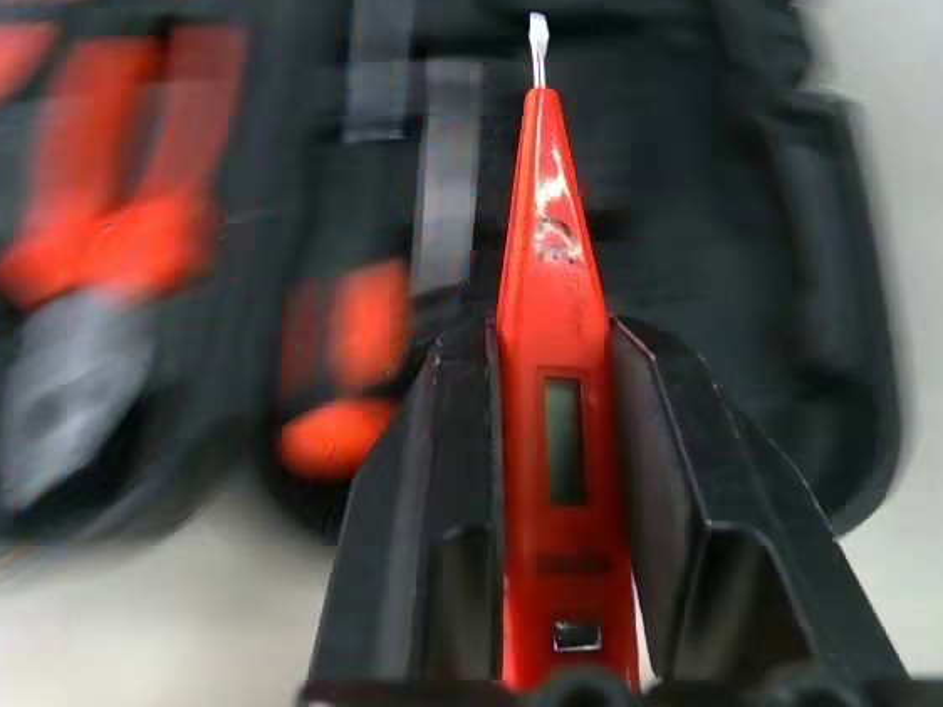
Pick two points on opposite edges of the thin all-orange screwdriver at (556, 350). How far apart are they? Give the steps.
True size ≈ 1.5 cm
Edges: (501, 352), (610, 350)
Apparent size = sqrt((610 - 501)^2 + (352 - 350)^2) = 109 px
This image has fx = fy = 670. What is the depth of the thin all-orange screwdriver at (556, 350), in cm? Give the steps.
Distance = focal length * true size / apparent size = 670 * 1.5 / 109 = 9.2 cm
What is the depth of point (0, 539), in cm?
13.5
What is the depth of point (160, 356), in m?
0.153
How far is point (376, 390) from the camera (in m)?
0.144
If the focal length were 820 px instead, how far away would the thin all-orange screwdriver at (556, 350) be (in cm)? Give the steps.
Distance = focal length * true size / apparent size = 820 * 1.5 / 109 = 11.3 cm
